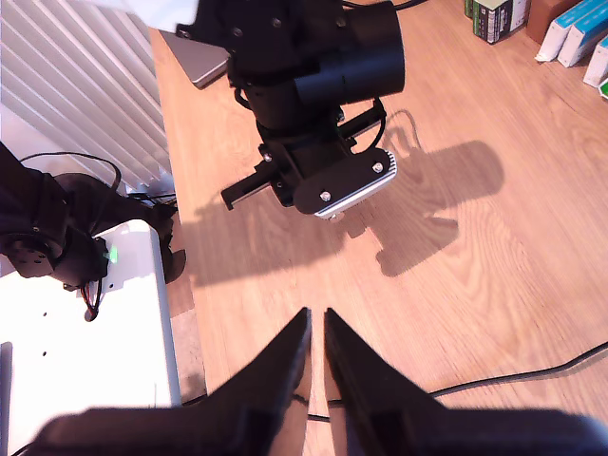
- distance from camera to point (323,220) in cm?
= 47.6
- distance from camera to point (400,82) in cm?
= 29.2
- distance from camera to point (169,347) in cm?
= 47.3
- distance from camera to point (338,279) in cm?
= 44.1
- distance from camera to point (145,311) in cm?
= 48.7
